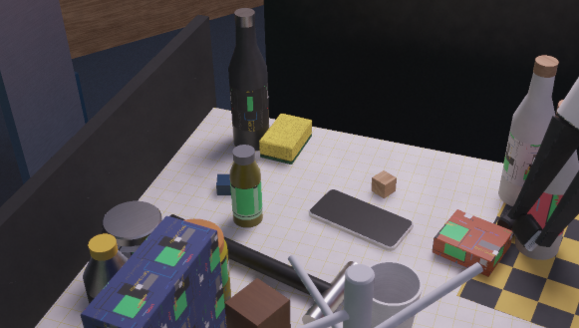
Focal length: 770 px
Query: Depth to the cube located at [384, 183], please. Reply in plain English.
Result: Roughly 114.3 centimetres from the viewpoint.
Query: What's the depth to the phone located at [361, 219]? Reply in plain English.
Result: It's about 110.7 centimetres away.
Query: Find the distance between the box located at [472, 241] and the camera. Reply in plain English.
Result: The box located at [472, 241] sits about 103.5 centimetres away.
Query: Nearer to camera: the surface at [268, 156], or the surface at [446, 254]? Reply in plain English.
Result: Should be the surface at [446, 254].
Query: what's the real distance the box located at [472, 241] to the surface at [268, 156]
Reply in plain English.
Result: My estimate is 36.7 centimetres.
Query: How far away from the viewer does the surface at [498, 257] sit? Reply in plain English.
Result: It's roughly 103.0 centimetres from the lens.
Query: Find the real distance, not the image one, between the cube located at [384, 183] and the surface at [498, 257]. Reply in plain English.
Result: 20.5 centimetres or so.
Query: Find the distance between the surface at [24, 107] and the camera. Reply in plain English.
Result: That's 220.2 centimetres.
